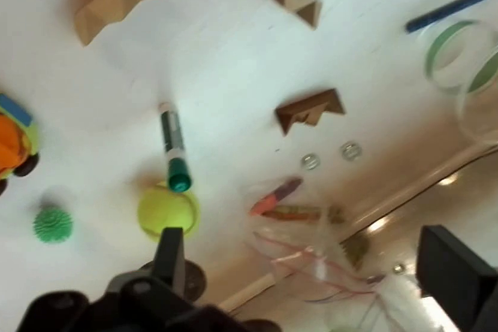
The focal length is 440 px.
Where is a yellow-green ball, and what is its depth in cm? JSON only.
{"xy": [168, 208], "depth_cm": 41.1}
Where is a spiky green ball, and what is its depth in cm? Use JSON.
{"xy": [54, 223], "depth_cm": 43.8}
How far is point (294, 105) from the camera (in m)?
0.424
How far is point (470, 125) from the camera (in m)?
0.463
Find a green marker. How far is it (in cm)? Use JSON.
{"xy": [179, 180], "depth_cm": 31.5}
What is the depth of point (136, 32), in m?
0.363
